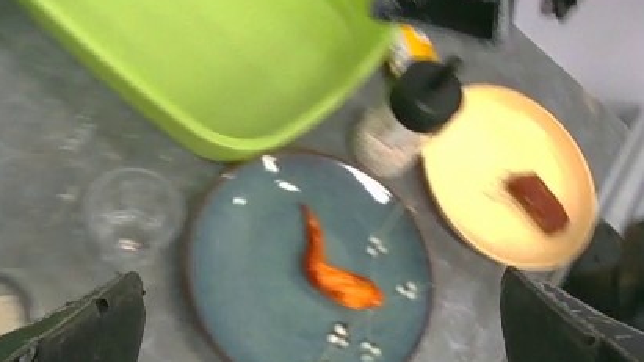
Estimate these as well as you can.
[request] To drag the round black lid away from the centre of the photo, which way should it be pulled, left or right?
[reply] right
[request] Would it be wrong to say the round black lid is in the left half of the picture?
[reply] yes
